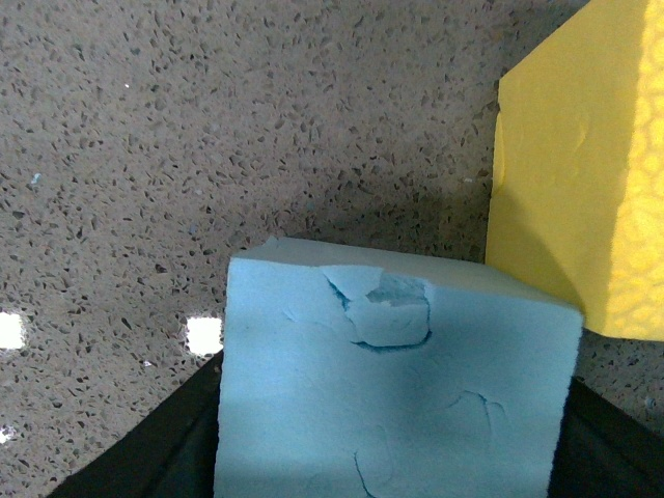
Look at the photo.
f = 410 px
> Camera-to-yellow block seen at [581, 176] range in cm?
7.1 cm
> nearer the camera? the spot at [292, 36] or the spot at [333, 452]
the spot at [333, 452]
> How far does the camera sit from the spot at [224, 376] in cm?
7.0 cm
> What is the distance between the camera and the spot at [249, 423] in cm?
7.0 cm
> What's the depth of the spot at [165, 451] in this frame in cm?
6.2 cm
> how far is it the spot at [224, 376] to the yellow block seen at [581, 176]
(in cm)
7.0 cm
> what depth is the spot at [452, 363] at
(in cm)
6.8 cm
